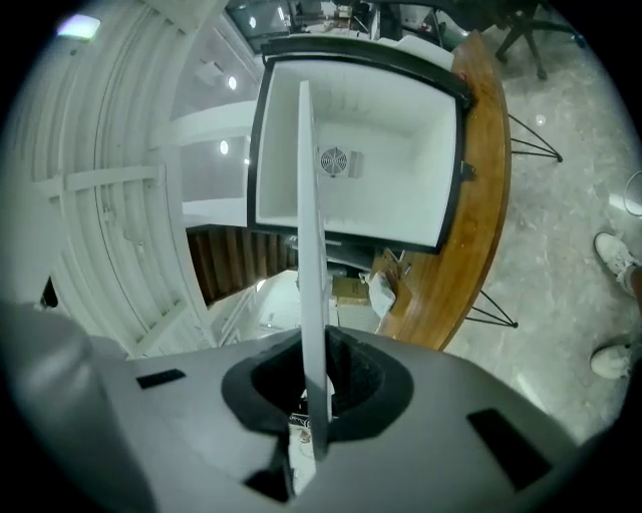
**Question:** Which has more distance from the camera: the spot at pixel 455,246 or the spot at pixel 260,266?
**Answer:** The spot at pixel 260,266

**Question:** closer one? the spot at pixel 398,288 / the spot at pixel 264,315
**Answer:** The spot at pixel 398,288

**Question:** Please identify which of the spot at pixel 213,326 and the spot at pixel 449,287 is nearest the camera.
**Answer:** The spot at pixel 449,287

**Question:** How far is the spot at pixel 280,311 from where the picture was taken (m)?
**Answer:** About 3.75 metres

